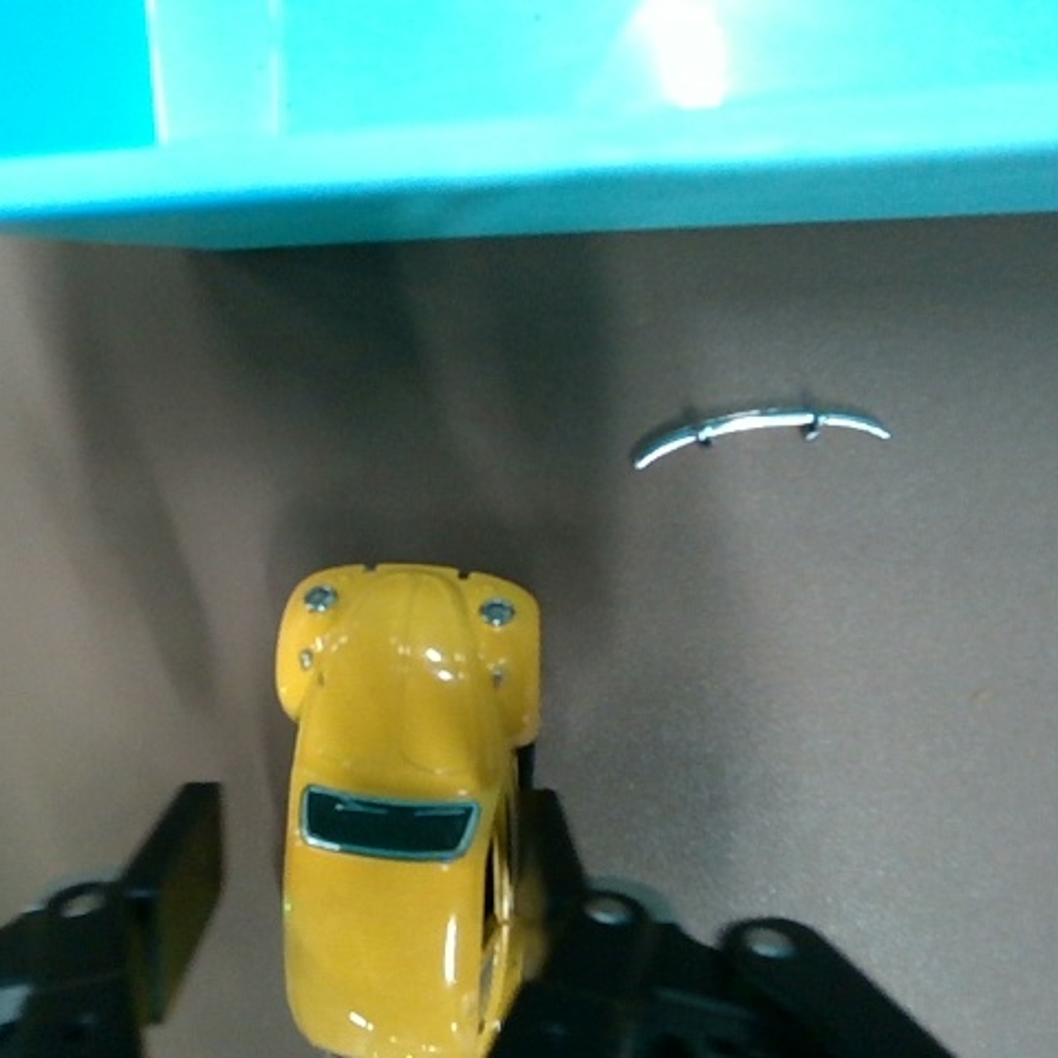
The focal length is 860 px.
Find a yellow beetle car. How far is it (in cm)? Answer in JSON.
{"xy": [406, 662], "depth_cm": 14.9}
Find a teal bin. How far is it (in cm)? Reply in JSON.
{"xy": [190, 122], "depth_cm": 15.2}
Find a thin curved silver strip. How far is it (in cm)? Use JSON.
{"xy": [807, 419], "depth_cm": 14.9}
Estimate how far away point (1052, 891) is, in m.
0.160
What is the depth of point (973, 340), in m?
0.142
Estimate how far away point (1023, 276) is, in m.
0.139
